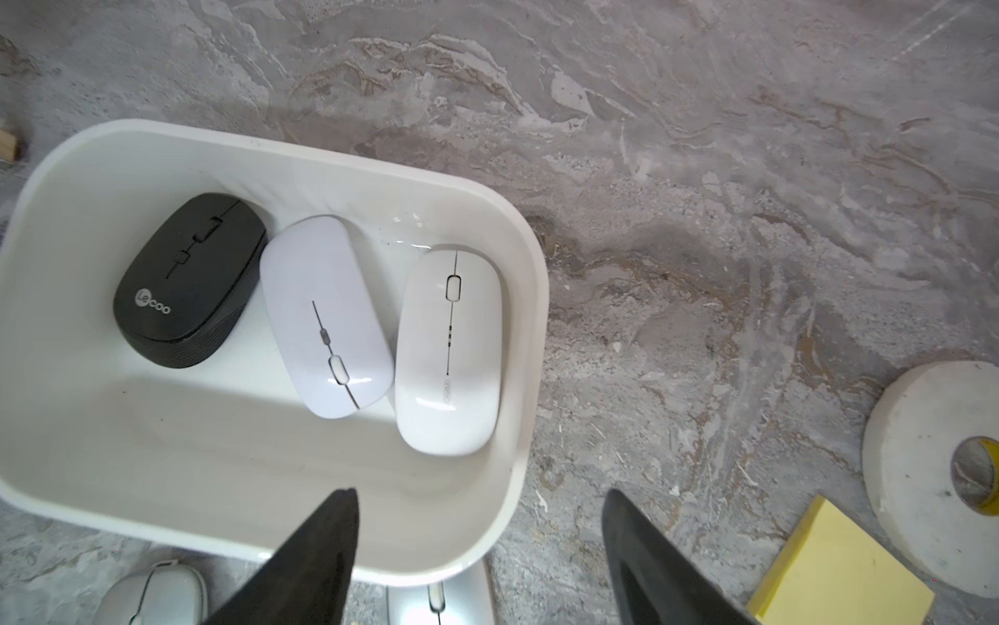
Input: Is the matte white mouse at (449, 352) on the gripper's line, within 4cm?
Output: Yes
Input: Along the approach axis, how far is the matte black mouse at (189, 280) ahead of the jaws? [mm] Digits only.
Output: 115
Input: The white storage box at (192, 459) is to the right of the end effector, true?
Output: No
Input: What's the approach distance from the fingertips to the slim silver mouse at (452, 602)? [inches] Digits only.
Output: 1.4
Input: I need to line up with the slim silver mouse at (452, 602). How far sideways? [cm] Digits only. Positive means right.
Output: -1.5
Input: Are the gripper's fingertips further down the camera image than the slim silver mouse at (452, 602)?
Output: No
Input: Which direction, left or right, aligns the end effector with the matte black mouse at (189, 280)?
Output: left
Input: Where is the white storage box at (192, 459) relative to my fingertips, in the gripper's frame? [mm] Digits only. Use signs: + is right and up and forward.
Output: (-157, -65, 72)
